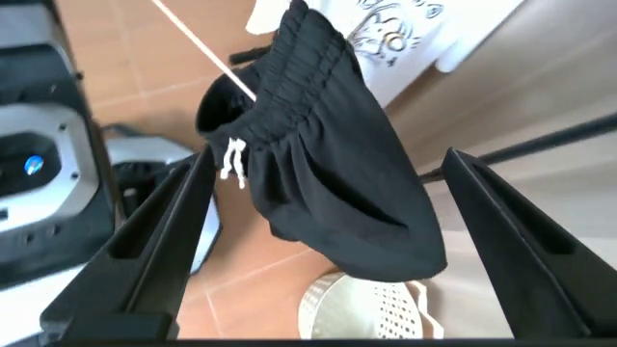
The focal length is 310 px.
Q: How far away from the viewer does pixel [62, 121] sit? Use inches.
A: 14.2 in
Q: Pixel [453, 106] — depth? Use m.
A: 0.852 m
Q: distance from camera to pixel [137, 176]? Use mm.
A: 957 mm
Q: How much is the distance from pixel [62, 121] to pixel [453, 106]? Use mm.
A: 857 mm
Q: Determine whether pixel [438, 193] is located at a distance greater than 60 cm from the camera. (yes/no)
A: yes
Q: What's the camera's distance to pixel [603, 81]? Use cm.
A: 49.3 cm
